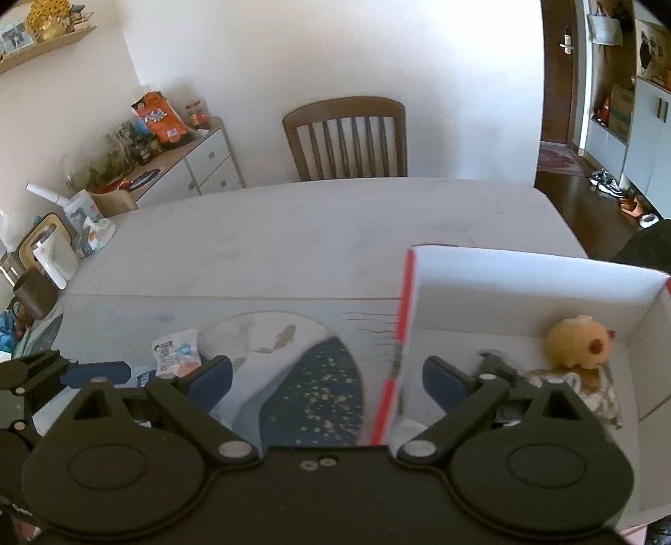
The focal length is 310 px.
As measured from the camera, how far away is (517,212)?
1.398 ft

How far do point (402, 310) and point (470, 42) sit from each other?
3.584 ft

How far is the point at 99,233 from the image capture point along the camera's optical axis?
2.048 feet

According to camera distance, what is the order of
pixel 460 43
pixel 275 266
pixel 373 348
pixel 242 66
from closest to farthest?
pixel 373 348
pixel 275 266
pixel 460 43
pixel 242 66

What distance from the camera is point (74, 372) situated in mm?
166

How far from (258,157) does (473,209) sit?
1.050m

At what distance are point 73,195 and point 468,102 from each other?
4.573ft

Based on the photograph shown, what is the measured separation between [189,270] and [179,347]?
181 millimetres

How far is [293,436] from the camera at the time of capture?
266mm

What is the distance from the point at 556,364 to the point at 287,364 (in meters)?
0.277

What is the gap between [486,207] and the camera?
44.6 cm

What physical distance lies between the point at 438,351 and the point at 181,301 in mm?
356

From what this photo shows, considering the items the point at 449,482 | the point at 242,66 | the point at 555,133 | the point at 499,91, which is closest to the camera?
the point at 449,482

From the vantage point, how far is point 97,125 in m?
0.817

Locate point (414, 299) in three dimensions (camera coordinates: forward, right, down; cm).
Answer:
(23.8, 6.7, 1.0)

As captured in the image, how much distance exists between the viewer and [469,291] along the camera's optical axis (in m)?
0.262

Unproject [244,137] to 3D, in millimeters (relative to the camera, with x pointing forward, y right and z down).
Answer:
(1180, -357, -632)

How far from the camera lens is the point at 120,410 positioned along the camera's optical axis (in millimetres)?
60

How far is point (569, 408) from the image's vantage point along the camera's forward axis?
0.203 ft

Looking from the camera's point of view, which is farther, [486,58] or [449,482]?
[486,58]

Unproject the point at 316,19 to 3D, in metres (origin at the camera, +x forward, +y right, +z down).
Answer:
(0.781, -0.045, -0.923)

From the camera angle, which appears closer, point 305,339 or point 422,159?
point 305,339
